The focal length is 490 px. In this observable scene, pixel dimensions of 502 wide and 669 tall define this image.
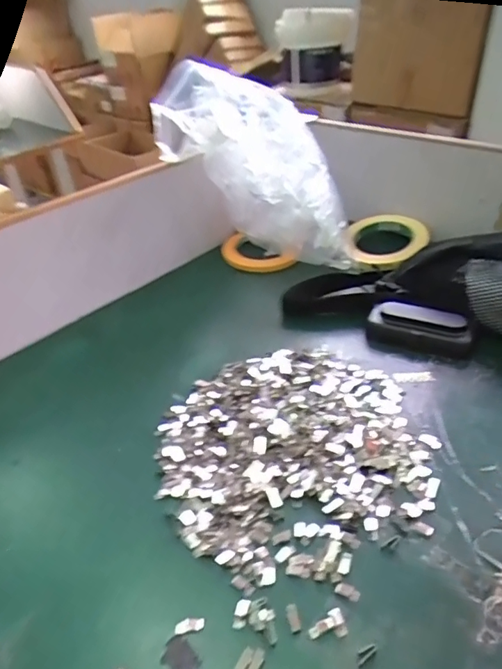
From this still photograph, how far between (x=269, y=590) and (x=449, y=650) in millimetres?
108

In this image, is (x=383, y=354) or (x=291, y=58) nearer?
(x=383, y=354)

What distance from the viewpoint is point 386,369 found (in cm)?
46.3

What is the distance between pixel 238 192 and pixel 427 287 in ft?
0.797

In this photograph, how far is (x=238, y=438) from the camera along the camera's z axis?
1.278ft

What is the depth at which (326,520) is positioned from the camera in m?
0.342

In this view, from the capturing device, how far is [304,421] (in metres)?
0.401

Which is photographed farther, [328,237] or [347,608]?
[328,237]

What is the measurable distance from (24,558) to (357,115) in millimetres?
1433

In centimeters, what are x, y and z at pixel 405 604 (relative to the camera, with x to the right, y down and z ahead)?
(9.4, 16.5, 29.7)

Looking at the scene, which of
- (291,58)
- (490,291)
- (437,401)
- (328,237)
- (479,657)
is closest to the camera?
(479,657)

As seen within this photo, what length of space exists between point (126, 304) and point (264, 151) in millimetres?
238

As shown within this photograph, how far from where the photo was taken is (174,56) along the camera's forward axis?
2309 millimetres

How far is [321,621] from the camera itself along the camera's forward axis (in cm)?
29.2

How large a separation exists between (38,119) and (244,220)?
36.00 inches

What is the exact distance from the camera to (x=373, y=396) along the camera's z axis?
43.2cm

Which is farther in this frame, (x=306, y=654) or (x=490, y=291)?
(x=490, y=291)

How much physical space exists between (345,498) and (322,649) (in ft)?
0.329

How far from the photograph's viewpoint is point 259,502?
1.168ft

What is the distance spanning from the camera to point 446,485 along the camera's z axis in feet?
1.179

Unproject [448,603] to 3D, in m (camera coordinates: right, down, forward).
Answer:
(0.120, 0.164, 0.296)

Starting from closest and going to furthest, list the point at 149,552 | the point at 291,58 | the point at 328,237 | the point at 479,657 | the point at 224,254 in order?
the point at 479,657, the point at 149,552, the point at 328,237, the point at 224,254, the point at 291,58

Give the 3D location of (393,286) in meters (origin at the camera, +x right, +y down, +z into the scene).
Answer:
(0.155, -0.052, 0.528)
